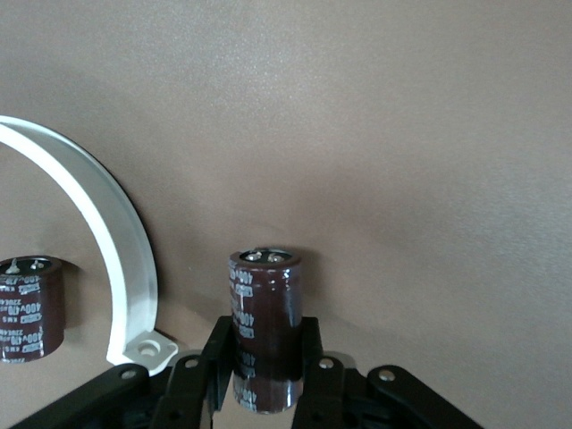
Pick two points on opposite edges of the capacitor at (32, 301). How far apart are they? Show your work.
Actual span ≈ 5.2 cm
Edge pixels: (32, 256), (32, 360)
Span in pixels = 360 - 256 = 104 px
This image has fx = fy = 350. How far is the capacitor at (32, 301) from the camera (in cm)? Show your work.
Depth = focal length × actual span / span in pixels = 350 × 5.2 / 104 = 17.5 cm
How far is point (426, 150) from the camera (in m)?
0.14
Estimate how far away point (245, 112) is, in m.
0.15
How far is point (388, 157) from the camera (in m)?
0.15
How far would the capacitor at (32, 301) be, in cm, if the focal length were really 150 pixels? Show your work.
Depth = focal length × actual span / span in pixels = 150 × 5.2 / 104 = 7.5 cm
